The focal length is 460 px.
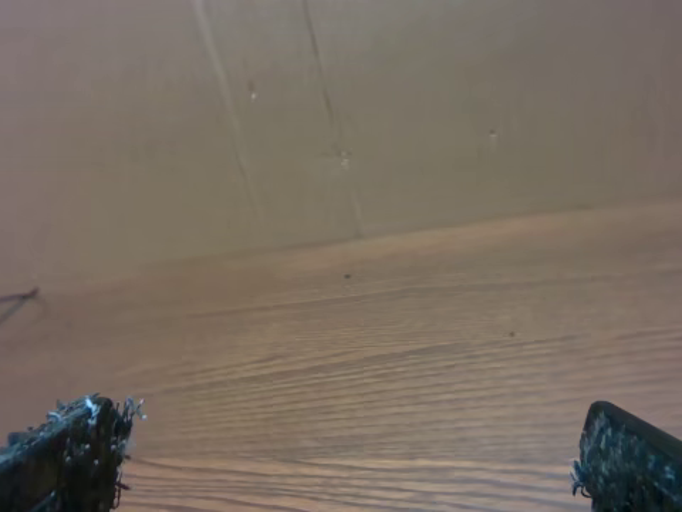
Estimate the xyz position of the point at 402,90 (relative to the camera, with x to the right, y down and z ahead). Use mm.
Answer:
(76, -203, 562)

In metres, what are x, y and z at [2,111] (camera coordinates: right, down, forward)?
(-0.516, -0.220, 0.717)

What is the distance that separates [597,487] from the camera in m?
0.087

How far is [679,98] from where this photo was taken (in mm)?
493

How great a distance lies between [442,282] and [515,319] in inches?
4.04

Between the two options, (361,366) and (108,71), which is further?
(108,71)

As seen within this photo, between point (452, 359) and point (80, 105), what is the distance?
0.634 metres

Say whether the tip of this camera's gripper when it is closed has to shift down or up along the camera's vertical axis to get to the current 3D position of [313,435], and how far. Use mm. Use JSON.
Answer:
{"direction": "down", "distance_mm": 101}

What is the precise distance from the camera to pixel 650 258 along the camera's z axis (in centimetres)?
43.5

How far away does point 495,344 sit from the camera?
384 mm

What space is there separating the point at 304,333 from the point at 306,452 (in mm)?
155

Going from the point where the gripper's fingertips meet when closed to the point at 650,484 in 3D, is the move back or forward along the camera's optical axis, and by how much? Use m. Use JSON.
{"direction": "back", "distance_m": 0.023}

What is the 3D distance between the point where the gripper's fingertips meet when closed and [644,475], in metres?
0.051

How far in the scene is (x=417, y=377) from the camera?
37.4cm

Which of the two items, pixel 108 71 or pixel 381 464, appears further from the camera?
pixel 108 71

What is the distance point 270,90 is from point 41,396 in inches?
17.35

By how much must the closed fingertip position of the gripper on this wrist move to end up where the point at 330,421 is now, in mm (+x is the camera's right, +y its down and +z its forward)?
(-12, 94, 263)

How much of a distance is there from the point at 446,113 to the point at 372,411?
1.232 ft

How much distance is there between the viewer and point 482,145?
56.7 centimetres

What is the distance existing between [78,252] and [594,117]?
80.9 cm

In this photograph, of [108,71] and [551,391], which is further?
[108,71]

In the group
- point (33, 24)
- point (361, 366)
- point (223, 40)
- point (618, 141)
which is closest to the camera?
point (361, 366)

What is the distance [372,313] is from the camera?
0.476 m

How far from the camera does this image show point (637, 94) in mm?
501

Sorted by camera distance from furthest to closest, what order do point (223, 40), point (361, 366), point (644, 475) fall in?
point (223, 40), point (361, 366), point (644, 475)

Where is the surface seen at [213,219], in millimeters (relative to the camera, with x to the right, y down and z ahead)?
(-192, -55, 708)

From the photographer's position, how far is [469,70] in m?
0.534
